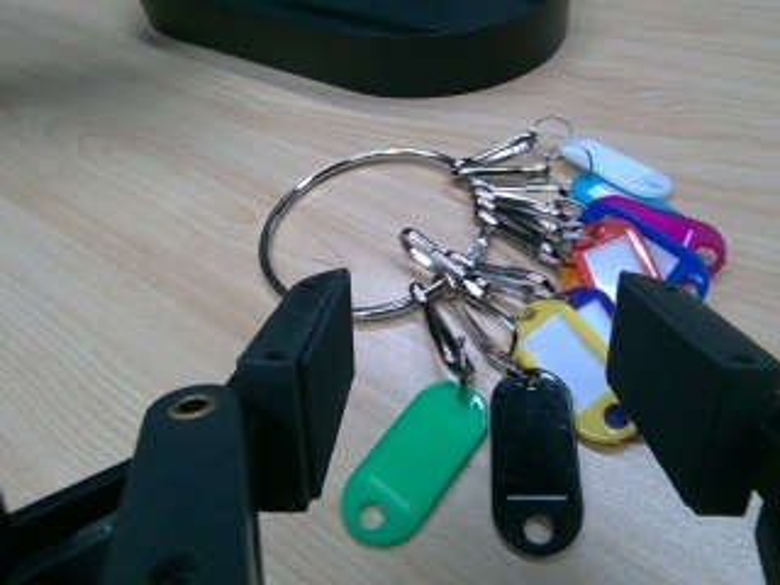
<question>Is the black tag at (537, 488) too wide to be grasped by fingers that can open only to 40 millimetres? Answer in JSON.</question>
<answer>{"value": false}</answer>
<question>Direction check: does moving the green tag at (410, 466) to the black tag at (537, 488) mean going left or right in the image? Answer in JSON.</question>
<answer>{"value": "right"}</answer>
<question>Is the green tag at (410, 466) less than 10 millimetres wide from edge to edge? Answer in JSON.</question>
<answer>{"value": false}</answer>
